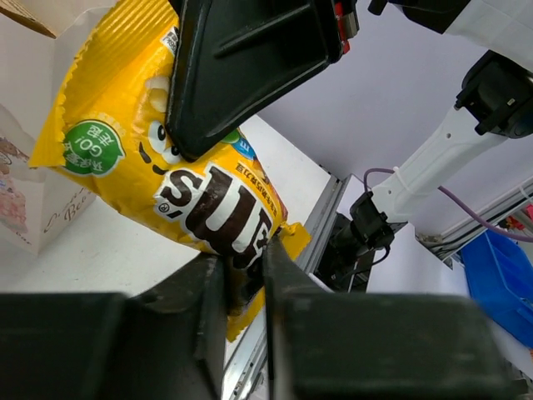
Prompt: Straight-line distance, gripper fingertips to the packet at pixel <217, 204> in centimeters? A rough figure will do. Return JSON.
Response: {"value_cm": 5}

